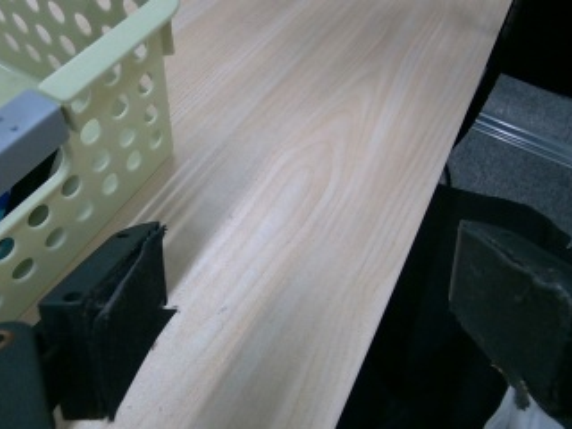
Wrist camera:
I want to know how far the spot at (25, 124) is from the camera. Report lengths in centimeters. 9.3 cm.
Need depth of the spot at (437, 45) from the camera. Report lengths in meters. 0.282 m.
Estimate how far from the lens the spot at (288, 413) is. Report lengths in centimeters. 14.0 cm.
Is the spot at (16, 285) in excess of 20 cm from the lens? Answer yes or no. No.
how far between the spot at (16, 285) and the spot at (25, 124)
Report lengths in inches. 2.7 in.
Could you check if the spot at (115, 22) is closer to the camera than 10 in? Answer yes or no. Yes.
